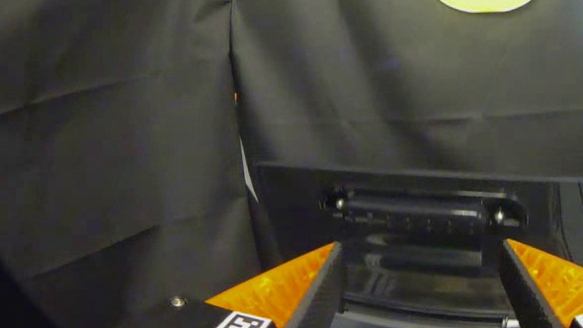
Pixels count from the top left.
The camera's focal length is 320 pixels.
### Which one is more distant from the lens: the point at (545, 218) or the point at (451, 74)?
the point at (451, 74)

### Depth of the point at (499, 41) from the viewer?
roughly 549 millimeters

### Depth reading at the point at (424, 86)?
roughly 642 millimeters

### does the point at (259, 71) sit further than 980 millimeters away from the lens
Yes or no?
no

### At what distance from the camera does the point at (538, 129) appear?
roughly 562 millimeters

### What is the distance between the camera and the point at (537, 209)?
roughly 193 millimeters

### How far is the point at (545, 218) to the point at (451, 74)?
roughly 530 millimeters

